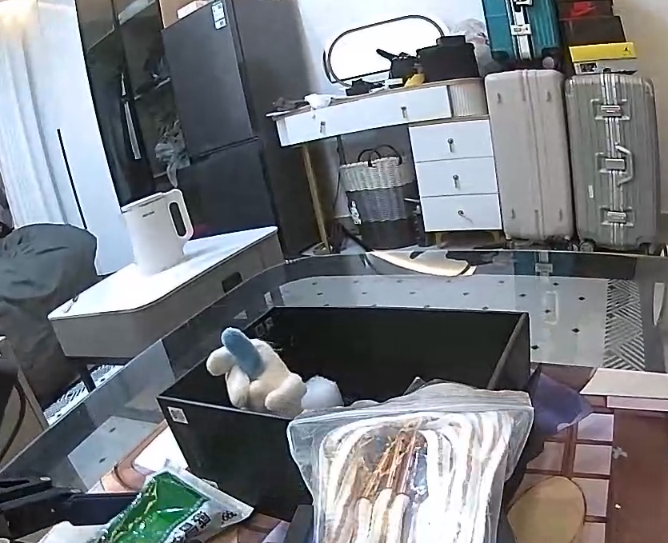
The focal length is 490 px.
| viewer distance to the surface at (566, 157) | 1.708 metres |
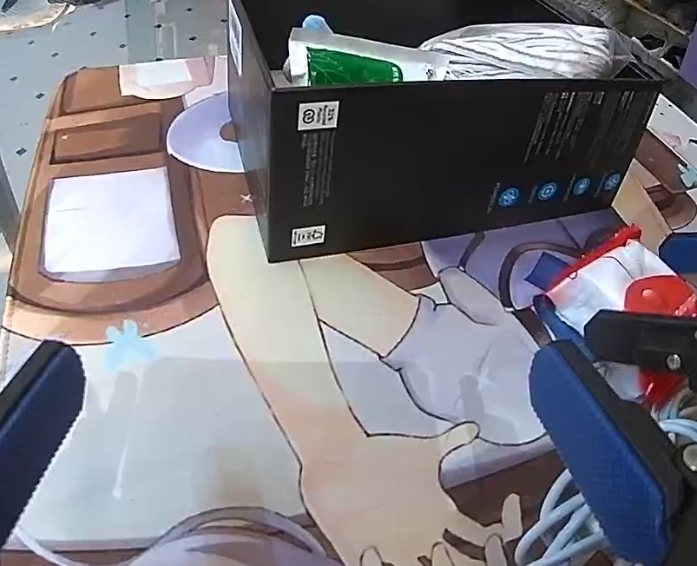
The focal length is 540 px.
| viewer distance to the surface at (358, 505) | 0.145 metres |
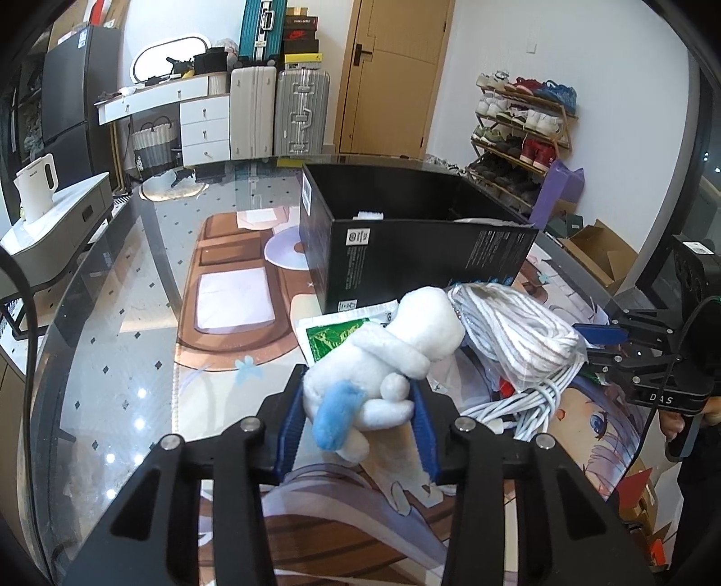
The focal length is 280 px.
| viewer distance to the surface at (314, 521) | 0.093 metres |
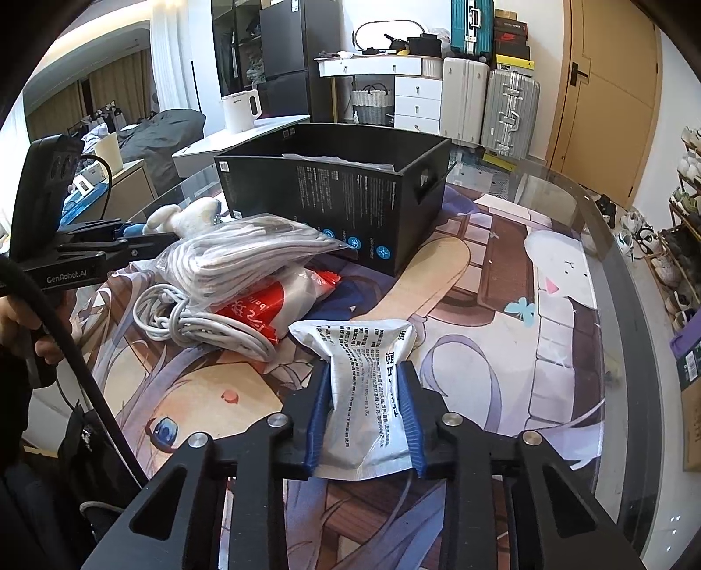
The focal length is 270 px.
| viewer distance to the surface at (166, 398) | 0.120 metres |
